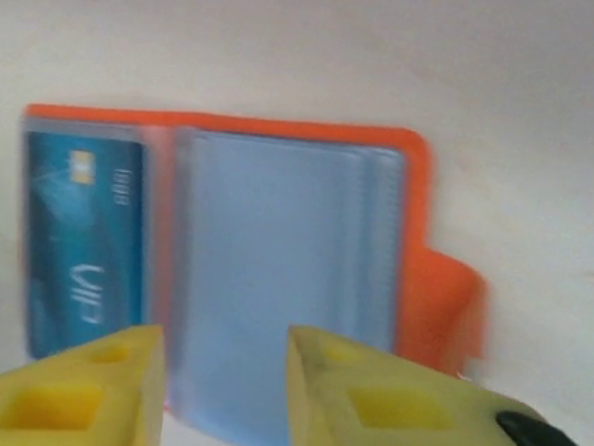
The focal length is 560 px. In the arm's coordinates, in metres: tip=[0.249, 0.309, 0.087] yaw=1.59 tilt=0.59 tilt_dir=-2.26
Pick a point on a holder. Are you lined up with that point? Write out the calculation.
Holder: at (404, 239)
Spot straight below the gripper: (332, 258)
Offset right in the image ≈ 0.018 m
Offset up in the image ≈ 0.007 m
Image right, in the arm's axes = (cos(yaw), sin(yaw)) = (cos(1.59), sin(1.59)) = (-0.019, 1.000)
Image up, in the arm's axes = (-sin(yaw), cos(yaw)) = (-1.000, -0.019)
Move = offset right * image right + offset up * image up = 0.018 * (-0.019, 1.000) + 0.007 * (-1.000, -0.019) = (-0.007, 0.018) m
Goal = tip + move = (0.249, 0.309) + (-0.007, 0.018) = (0.242, 0.327) m
Distance to move = sqrt((-0.007)^2 + 0.018^2) = 0.019 m
Lined up (within 0.02 m)? 0.019 < 0.02, so yes
